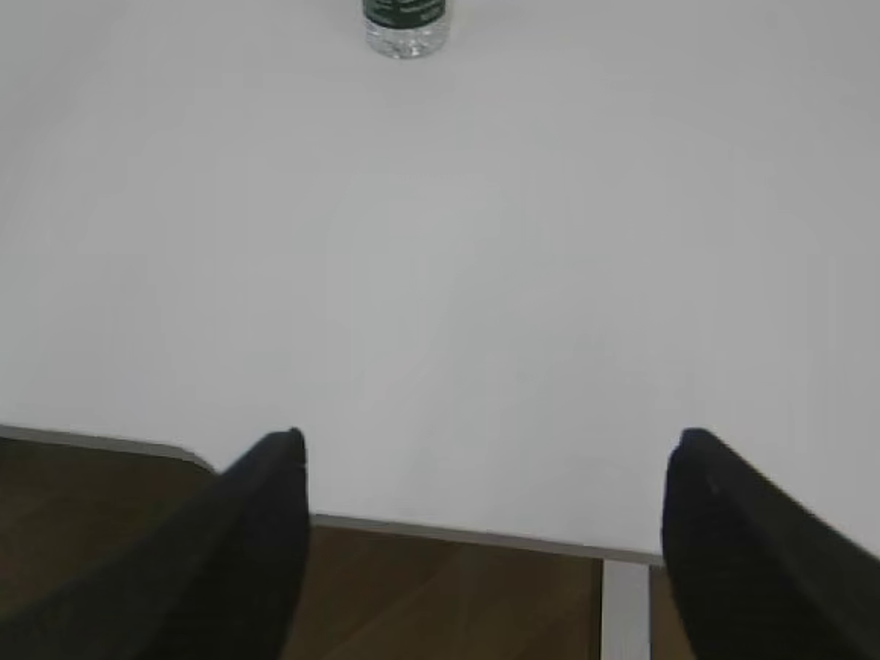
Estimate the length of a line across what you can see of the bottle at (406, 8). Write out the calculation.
Actual size ≈ 5.5 cm
Edge pixels: (364, 11), (445, 7)
Size in the image = √((445 − 364)² + (11 − 7)²) = 81 px
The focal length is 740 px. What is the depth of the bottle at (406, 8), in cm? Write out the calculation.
Distance = focal length × actual size ÷ size in the image = 740 × 5.5 ÷ 81 = 50.2 cm
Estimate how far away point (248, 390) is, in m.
0.38
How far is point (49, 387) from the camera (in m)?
0.37
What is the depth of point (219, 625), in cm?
8.2
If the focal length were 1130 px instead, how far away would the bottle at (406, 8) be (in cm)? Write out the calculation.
Distance = focal length × actual size ÷ size in the image = 1130 × 5.5 ÷ 81 = 76.7 cm
